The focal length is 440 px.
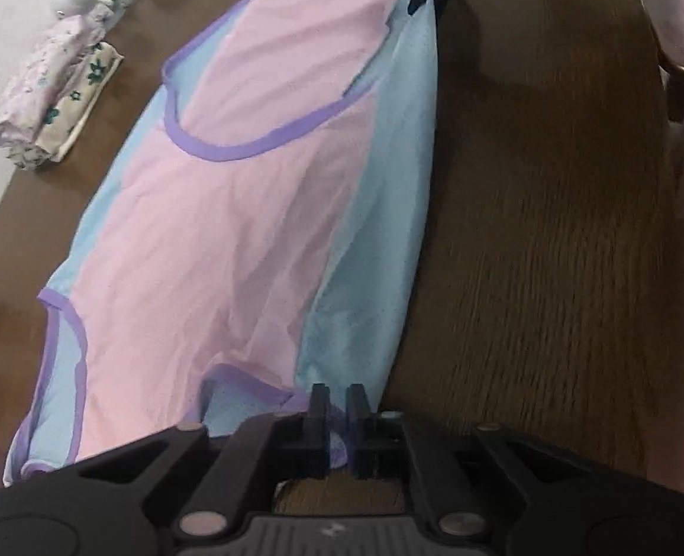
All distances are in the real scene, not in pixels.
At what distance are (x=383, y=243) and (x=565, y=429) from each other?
10.9 centimetres

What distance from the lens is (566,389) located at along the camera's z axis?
0.145 metres

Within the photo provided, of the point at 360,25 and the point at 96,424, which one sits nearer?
the point at 96,424

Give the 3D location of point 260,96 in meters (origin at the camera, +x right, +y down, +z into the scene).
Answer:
(-0.057, -0.127, 0.286)

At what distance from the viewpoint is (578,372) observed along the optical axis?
0.477 ft

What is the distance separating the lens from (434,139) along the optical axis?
21.1 centimetres

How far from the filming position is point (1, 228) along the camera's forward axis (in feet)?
1.585

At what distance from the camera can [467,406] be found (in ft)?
0.525

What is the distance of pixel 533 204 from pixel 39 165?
590mm

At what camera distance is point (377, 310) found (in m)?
0.186

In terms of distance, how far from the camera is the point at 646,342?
0.449 feet

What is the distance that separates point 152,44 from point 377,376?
0.484 meters

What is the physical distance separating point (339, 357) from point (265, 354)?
0.128ft

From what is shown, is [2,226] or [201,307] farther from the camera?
[2,226]

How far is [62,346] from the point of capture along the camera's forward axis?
0.941ft

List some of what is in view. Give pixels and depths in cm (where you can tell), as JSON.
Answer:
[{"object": "pink sleeveless garment", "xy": [246, 217], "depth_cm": 24.3}, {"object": "brown wooden table", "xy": [541, 217], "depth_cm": 17.4}, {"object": "chair", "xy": [677, 0]}]

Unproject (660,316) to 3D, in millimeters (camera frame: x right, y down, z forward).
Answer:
(123, 14, 137)

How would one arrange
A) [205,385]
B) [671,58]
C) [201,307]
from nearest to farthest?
[205,385]
[201,307]
[671,58]
